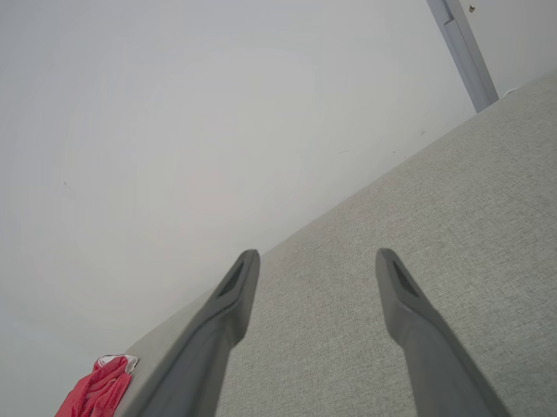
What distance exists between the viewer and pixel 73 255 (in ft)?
2.452

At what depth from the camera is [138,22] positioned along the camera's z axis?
50.0cm

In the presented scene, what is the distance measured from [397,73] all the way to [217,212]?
462 mm

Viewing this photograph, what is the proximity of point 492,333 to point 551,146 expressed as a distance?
0.625ft

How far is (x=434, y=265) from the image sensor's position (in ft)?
0.748

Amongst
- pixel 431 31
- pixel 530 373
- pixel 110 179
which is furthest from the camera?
pixel 110 179

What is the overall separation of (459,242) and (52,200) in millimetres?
791

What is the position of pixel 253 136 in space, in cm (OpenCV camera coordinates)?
(-4.7, -14.2, 57.5)

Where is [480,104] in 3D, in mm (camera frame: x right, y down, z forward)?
(388, -201, 508)

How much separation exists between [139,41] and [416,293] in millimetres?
603

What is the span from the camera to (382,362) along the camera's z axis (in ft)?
0.667

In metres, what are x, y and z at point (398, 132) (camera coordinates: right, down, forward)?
(0.236, -0.150, 0.545)

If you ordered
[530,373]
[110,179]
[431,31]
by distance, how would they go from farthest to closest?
[110,179], [431,31], [530,373]

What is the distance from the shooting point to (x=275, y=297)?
357 mm

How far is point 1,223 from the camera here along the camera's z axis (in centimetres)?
71.9

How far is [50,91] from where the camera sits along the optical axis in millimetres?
567

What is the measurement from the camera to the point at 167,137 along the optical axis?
589mm

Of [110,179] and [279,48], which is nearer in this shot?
[279,48]

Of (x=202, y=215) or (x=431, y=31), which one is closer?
(x=431, y=31)

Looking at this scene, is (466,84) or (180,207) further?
(180,207)

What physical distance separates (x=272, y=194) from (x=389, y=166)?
255mm

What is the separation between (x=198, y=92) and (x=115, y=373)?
515 mm

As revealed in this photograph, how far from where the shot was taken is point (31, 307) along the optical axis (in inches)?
33.27
